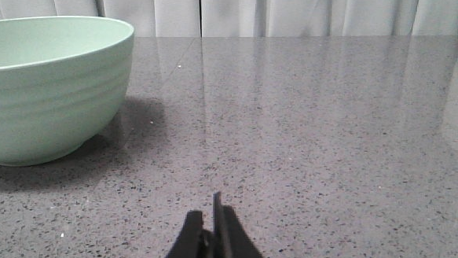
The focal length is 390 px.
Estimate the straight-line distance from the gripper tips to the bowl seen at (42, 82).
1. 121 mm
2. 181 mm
2
